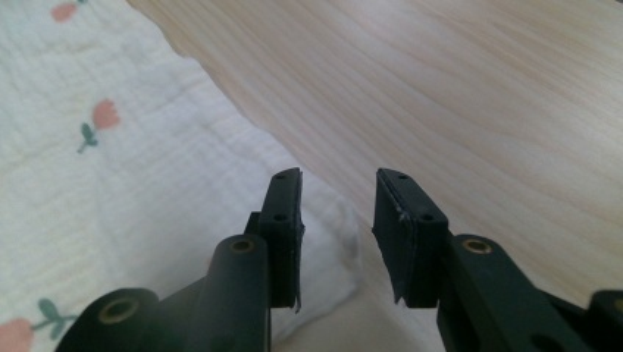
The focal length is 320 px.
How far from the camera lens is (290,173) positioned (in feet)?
0.312

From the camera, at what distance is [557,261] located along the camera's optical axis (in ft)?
0.395

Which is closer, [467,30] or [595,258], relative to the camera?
[595,258]

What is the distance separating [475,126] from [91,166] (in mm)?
177

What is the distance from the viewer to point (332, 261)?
0.401 feet

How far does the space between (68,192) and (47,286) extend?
0.039 meters

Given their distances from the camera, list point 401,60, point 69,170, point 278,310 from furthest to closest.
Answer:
1. point 401,60
2. point 69,170
3. point 278,310

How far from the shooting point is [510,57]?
0.167 m

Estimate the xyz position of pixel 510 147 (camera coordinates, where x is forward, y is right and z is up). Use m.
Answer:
(0.143, 0.090, 0.013)

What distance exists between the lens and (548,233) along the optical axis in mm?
125

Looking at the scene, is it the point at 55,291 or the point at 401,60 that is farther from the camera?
the point at 401,60

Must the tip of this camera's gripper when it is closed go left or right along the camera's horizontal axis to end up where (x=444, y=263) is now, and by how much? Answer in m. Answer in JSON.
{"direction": "right", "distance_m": 0.021}

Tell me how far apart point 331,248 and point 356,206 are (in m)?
0.021

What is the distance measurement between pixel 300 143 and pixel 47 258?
0.367 feet

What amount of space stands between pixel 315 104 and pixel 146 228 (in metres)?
0.093

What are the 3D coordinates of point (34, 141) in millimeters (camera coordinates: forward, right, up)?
(150, -131, 16)

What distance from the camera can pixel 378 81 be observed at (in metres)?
0.162

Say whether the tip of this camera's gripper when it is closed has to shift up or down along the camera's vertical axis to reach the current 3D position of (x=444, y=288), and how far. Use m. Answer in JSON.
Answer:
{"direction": "down", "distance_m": 0.019}

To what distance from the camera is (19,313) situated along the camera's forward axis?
0.116 m

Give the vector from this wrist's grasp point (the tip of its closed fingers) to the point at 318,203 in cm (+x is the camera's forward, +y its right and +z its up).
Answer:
(2.1, -0.6, -0.5)

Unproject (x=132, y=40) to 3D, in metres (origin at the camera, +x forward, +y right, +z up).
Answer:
(0.179, -0.101, 0.077)

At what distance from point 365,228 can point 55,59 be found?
18.9cm

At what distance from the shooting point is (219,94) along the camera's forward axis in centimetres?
16.0

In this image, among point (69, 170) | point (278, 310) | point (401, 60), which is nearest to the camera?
point (278, 310)

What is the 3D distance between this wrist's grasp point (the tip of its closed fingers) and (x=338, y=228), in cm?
2.2

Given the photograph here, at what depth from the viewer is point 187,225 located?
130 mm

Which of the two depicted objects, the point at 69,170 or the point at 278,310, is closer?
the point at 278,310
